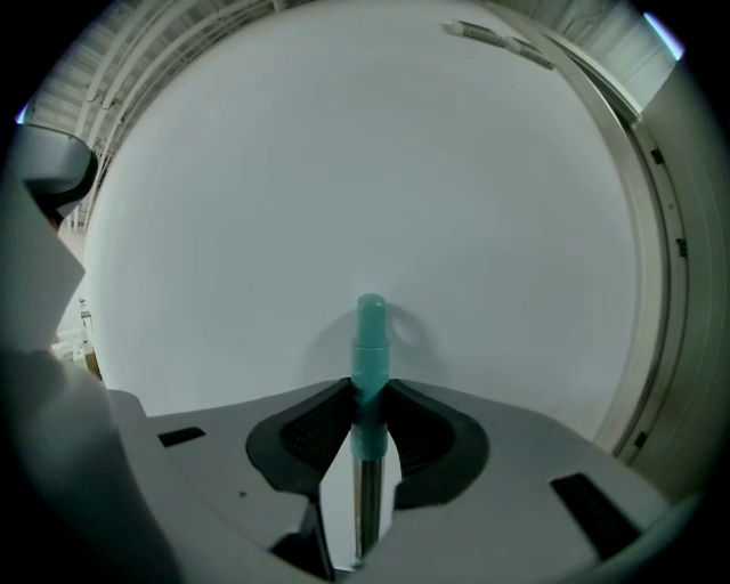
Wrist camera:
What depth would a depth sensor at the camera report for pixel column 317, row 152? Relative to the camera, pixel column 317, row 152 sits at a depth of 11.8 cm.
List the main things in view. Gripper, teal pen-like object, white surface, ceiling pipes
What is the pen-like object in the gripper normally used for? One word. Writing
So how far away from us is pixel column 471, row 232 in this picture? Seen from the camera, pixel column 471, row 232 lies at a depth of 11.0 cm.
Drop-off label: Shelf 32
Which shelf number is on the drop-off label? The drop-off label says shelf 32.
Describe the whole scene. A gripper with black fingertips holds a teal pen-like object in front of a large, plain white surface. The fisheye view curves the edges, with pipes visible along the ceiling at the upper left. A couple of small light-coloured objects sit near the top right of the white surface.
So how far away from us is the point seen at column 370, row 343 in this picture? The point seen at column 370, row 343 has a depth from the camera of 9.8 cm.
Camera distance of pixel column 514, row 201? Measured from the camera, pixel column 514, row 201 is 10.6 cm away.
